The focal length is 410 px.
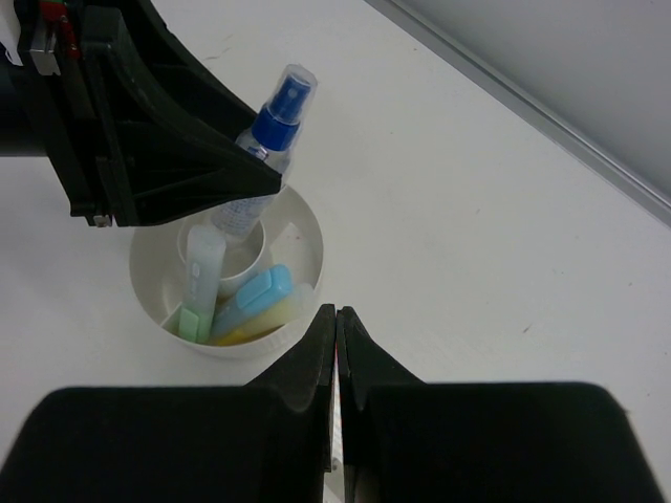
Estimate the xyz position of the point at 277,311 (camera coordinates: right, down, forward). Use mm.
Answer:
(-45, 37, 280)

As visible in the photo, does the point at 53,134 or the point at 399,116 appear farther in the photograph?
the point at 399,116

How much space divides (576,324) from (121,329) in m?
0.438

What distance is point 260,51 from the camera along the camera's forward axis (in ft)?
1.651

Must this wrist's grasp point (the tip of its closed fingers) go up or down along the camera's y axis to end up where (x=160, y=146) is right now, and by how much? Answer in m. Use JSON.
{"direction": "up", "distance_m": 0.070}

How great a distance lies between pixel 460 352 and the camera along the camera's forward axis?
1.287 ft

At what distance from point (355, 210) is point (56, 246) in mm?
298

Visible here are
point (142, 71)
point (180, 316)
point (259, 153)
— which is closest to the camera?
point (142, 71)

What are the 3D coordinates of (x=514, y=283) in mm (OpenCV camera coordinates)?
(175, 27, 422)

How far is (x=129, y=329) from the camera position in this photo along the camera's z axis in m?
0.375

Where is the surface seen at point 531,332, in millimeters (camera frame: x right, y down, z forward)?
(185, 75, 405)

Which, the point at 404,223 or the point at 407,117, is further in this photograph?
the point at 407,117

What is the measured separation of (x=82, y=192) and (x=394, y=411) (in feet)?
0.639

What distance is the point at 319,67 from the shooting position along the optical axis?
50.2cm

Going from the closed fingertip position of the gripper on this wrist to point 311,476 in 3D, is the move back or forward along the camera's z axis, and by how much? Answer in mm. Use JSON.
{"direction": "back", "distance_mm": 87}

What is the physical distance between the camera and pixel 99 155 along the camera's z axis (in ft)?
0.548

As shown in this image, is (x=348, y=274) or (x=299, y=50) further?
(x=299, y=50)

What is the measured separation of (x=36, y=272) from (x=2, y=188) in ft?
0.343

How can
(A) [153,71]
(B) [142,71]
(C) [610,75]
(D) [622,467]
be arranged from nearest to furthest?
(D) [622,467] < (B) [142,71] < (A) [153,71] < (C) [610,75]

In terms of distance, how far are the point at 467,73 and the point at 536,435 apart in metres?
0.569

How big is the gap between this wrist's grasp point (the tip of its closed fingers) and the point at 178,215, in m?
0.114

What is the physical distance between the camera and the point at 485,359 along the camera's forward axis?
0.392 metres

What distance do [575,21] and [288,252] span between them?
408 millimetres

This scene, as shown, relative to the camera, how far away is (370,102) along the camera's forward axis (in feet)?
1.606

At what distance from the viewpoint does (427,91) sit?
50.2cm

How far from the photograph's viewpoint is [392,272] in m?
0.415

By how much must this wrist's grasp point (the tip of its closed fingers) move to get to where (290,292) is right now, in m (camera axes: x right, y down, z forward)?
(-0.032, 0.003, 0.128)
